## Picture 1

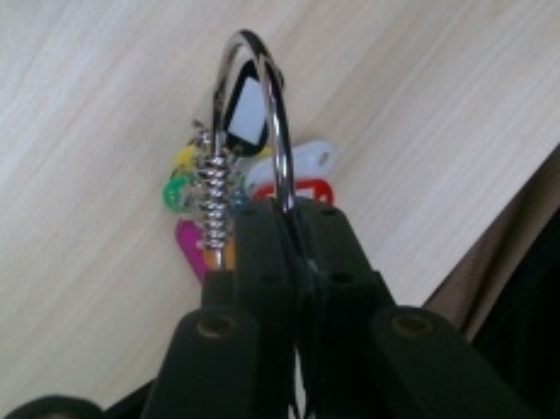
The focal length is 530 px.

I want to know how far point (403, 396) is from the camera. 6.2 centimeters
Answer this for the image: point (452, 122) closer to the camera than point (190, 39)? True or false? false
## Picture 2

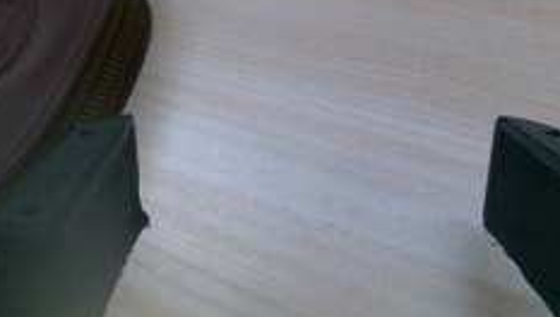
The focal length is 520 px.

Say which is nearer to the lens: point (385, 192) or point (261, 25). point (385, 192)
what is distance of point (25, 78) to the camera 14.6 centimeters
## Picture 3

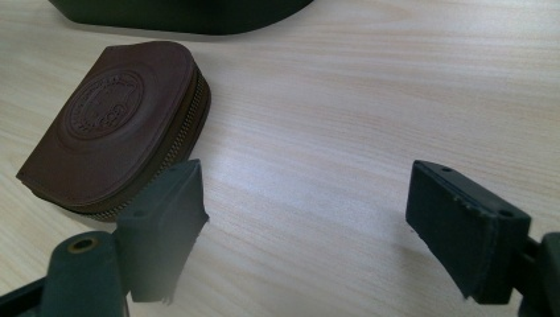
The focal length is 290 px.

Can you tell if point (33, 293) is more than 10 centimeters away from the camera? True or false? false
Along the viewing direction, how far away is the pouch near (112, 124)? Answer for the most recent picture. 15.0 centimeters
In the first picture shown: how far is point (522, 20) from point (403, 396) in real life 25.0 centimeters
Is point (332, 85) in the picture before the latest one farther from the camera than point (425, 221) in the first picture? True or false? false
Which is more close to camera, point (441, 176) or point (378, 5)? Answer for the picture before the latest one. point (441, 176)
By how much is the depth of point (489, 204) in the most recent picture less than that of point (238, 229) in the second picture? 7.9 centimeters
